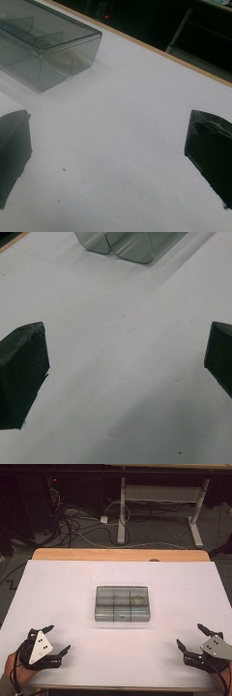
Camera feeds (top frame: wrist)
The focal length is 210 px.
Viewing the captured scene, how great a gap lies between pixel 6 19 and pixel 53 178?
308 millimetres

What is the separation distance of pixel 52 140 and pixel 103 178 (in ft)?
0.17

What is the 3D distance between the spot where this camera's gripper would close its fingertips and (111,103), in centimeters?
13.5

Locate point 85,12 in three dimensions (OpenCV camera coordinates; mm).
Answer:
(-242, -822, 1639)

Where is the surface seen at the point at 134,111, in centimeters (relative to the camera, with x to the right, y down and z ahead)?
(2.1, -0.5, 24.9)

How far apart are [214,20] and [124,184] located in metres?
1.60

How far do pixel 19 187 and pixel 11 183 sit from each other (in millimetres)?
70

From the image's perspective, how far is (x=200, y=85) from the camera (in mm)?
376

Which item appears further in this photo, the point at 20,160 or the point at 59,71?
the point at 59,71

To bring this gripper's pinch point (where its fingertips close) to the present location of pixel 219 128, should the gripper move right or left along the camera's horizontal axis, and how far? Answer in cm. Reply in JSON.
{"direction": "right", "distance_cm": 4.4}

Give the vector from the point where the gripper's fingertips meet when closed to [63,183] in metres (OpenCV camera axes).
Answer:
(-0.034, 0.042, 0.036)

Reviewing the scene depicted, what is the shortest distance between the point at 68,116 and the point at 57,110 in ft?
0.04

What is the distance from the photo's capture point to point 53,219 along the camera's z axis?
12.7 centimetres

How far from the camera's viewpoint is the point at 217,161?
0.08m

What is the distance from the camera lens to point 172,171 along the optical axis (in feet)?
0.64

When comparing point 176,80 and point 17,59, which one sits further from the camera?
point 176,80

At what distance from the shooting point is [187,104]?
0.31 meters

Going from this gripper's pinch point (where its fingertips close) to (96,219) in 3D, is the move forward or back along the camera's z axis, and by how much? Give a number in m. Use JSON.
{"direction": "forward", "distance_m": 0.025}

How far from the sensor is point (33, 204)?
0.13 meters

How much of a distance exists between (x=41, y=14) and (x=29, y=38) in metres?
0.04

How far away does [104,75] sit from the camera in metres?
0.29

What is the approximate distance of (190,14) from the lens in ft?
4.89

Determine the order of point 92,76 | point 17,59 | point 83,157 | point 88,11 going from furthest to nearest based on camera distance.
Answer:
1. point 88,11
2. point 92,76
3. point 17,59
4. point 83,157

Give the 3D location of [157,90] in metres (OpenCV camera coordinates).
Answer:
(0.058, -0.037, 0.310)

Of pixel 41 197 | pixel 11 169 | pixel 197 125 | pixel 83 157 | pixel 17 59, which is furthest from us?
pixel 17 59

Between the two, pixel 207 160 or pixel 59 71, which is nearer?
pixel 207 160

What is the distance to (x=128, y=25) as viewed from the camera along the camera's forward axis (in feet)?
5.86
